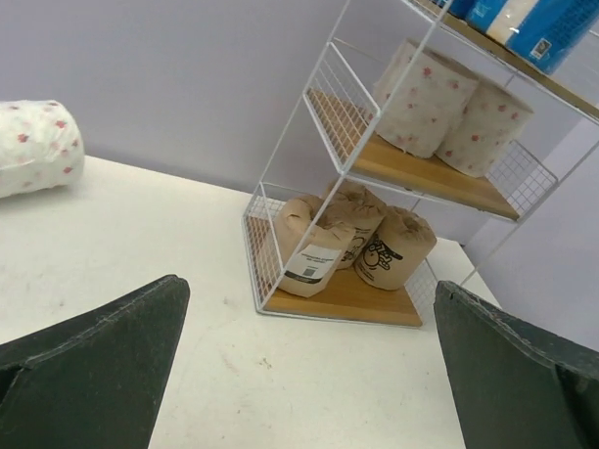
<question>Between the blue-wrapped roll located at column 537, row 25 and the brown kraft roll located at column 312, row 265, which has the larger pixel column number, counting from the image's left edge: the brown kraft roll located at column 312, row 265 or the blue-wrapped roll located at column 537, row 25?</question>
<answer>The blue-wrapped roll</answer>
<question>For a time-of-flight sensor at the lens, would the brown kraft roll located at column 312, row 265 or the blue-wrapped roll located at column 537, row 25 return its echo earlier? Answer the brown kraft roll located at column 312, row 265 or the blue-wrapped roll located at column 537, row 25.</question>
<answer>The blue-wrapped roll</answer>
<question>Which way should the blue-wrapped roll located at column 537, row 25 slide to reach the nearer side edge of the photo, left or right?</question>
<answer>Right</answer>
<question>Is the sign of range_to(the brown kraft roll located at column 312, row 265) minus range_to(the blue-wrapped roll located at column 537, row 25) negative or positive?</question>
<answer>Positive</answer>
